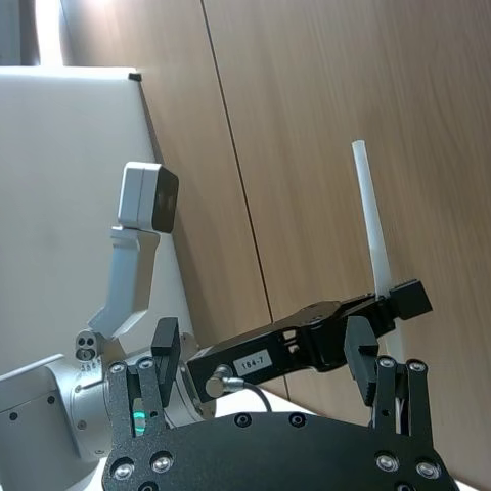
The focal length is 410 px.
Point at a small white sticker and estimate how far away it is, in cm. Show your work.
Location: (259, 360)
Edges: (235, 369), (269, 357)
Size in the image = √((269 - 235)² + (369 - 357)²) = 36 px
Physical size ≈ 2.1 cm
Distance = focal length × physical size / size in the image = 410 × 2.1 / 36 = 23.9 cm
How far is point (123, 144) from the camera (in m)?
0.83
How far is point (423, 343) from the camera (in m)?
0.37
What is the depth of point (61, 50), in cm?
148.9
